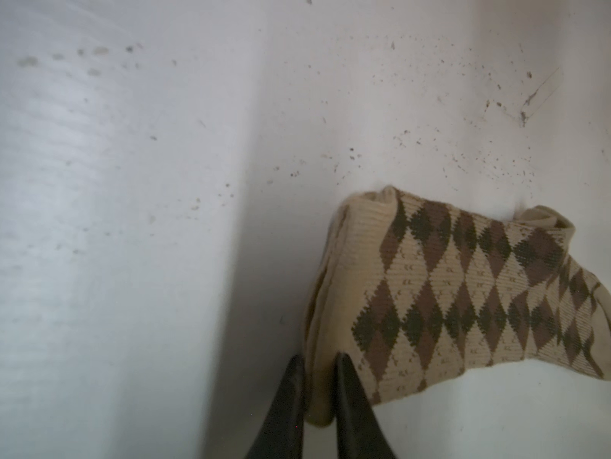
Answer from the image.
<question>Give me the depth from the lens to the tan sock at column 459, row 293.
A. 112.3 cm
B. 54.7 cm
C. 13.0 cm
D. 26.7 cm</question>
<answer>C. 13.0 cm</answer>
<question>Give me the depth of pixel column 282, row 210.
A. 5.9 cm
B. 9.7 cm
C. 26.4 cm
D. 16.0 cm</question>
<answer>B. 9.7 cm</answer>
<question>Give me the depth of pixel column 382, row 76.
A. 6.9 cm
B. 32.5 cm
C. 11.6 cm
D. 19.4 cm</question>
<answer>C. 11.6 cm</answer>
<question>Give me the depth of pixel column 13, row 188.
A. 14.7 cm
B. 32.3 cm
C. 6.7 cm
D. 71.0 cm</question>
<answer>C. 6.7 cm</answer>
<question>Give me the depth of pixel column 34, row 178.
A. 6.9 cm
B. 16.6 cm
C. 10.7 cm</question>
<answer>A. 6.9 cm</answer>
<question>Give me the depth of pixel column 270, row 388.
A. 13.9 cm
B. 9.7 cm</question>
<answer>B. 9.7 cm</answer>
